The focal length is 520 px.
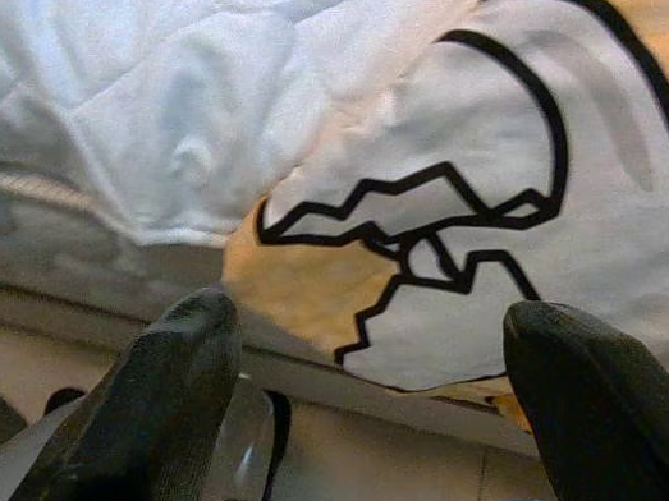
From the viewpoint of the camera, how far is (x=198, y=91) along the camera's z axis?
0.235 meters

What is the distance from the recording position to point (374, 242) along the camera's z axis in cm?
23.8

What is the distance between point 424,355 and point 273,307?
0.281 ft

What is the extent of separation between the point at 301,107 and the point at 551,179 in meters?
0.111

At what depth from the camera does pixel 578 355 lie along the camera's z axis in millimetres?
75

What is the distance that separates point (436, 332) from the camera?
0.867 feet

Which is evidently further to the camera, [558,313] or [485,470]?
[485,470]

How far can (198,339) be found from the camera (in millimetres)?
79

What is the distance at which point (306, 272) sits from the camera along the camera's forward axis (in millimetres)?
255

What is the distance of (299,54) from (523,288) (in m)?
0.145

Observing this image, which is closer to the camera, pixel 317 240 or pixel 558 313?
pixel 558 313

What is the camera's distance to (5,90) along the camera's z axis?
0.237 metres

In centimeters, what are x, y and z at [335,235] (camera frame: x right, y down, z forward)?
(0.1, -0.7, 23.9)

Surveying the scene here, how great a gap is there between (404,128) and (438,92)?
18 mm

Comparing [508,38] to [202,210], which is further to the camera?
[202,210]

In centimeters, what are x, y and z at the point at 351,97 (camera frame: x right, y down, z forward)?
(0.7, -6.7, 23.0)

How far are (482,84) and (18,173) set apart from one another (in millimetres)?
256

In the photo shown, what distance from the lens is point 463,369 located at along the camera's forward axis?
0.285m

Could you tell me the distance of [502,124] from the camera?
0.645 feet

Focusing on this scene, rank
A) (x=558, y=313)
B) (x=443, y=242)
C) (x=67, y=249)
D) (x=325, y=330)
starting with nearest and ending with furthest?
1. (x=558, y=313)
2. (x=443, y=242)
3. (x=325, y=330)
4. (x=67, y=249)

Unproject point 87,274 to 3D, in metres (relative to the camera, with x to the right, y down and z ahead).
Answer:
(-0.202, 0.020, 0.421)

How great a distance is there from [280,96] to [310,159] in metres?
0.032

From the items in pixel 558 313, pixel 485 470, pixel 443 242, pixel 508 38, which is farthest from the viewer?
pixel 485 470
